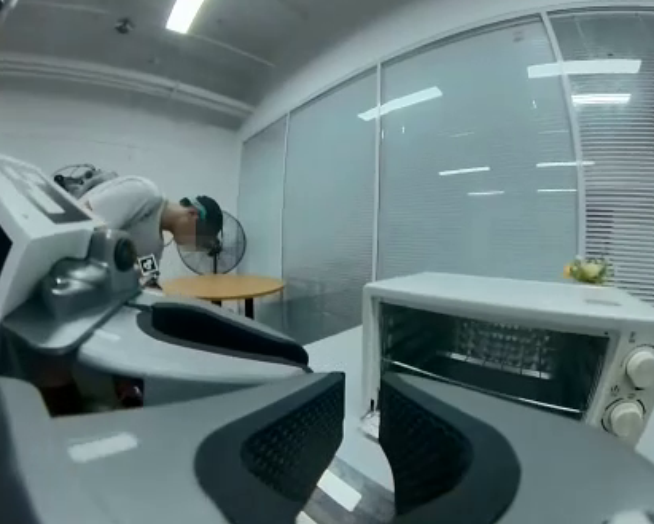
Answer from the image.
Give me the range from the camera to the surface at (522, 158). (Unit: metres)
0.83 metres.

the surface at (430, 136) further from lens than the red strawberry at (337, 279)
Red strawberry not found.

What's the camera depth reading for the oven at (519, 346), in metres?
0.40 metres.

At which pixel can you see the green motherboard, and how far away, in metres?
Not in this picture.

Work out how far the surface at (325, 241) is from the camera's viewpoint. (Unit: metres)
1.83 metres.

